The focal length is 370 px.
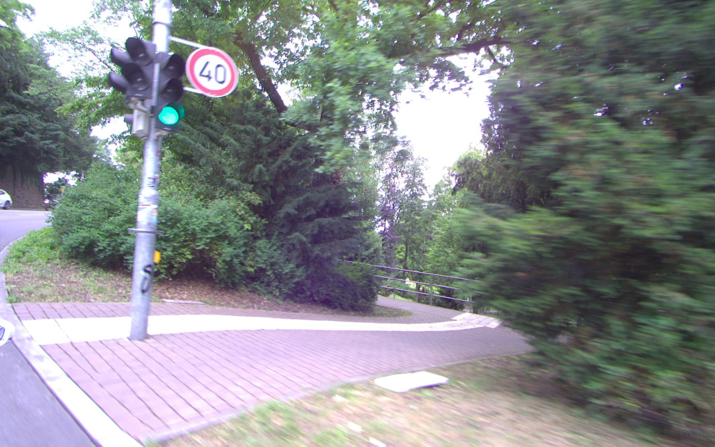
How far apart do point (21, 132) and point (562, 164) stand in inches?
1604

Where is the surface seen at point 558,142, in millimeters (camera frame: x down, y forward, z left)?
(-719, 3018, -1641)

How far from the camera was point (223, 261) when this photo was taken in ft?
25.9

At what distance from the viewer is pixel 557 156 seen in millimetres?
3069

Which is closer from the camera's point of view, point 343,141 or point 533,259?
point 533,259

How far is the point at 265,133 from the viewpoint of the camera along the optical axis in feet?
33.2

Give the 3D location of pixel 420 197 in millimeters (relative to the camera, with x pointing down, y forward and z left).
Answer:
(-4640, 48621, -8093)

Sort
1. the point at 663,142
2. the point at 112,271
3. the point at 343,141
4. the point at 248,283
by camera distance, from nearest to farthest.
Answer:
the point at 663,142 < the point at 343,141 < the point at 112,271 < the point at 248,283

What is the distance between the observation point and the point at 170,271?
24.8ft

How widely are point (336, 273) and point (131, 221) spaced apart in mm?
5834

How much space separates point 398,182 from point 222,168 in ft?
129

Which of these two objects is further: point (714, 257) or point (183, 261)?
point (183, 261)

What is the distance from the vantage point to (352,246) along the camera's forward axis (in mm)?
10992

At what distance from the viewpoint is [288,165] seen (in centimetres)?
987

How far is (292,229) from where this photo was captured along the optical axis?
10.0 metres

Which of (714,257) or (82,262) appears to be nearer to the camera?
(714,257)

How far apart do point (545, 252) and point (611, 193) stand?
0.65 metres

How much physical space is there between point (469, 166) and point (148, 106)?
1864 cm

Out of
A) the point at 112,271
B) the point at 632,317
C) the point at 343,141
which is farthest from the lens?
the point at 112,271

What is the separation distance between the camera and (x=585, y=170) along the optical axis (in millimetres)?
3009

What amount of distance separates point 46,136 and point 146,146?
35.5 metres

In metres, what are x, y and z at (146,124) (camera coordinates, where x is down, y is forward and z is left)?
(-1.19, 4.18, 2.43)

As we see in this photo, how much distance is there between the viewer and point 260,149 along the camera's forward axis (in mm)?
9095
